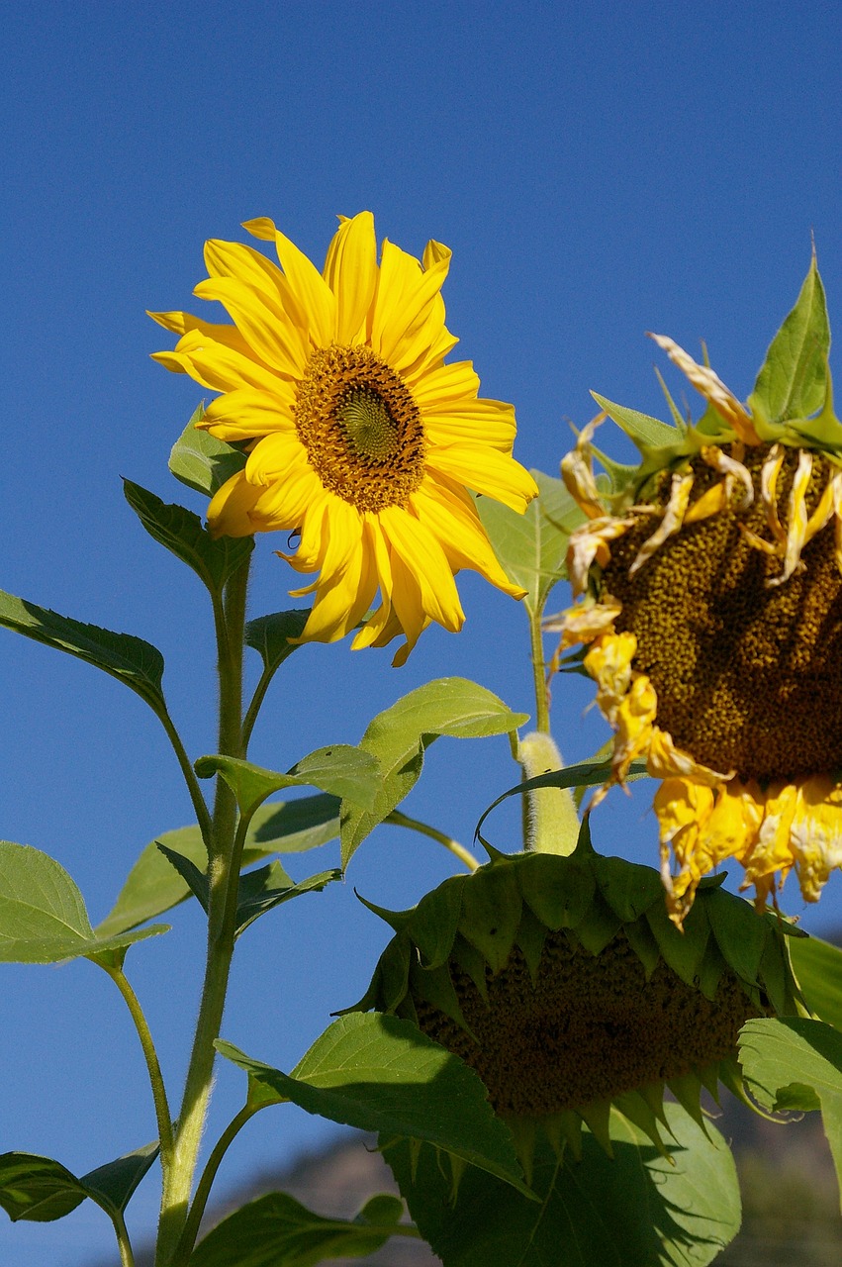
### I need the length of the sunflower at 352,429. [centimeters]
About 22.0 cm, I think.

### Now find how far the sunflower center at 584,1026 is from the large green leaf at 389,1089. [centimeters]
Just about 14.6 cm.

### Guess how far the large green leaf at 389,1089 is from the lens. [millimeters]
896 mm, roughly.

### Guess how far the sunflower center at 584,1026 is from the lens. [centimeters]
Somewhere near 100.9 cm.

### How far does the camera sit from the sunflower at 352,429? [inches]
Estimated at 39.9 in.

